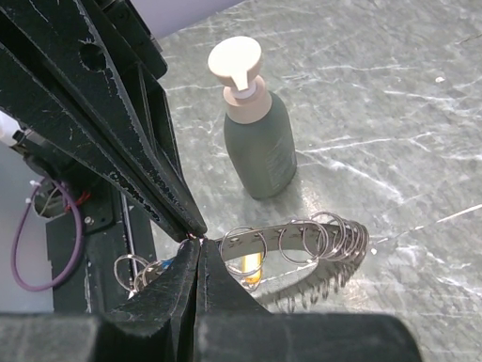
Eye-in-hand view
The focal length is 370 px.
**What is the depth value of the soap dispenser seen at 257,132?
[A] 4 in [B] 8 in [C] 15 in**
[C]

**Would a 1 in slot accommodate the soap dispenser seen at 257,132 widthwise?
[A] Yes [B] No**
[B]

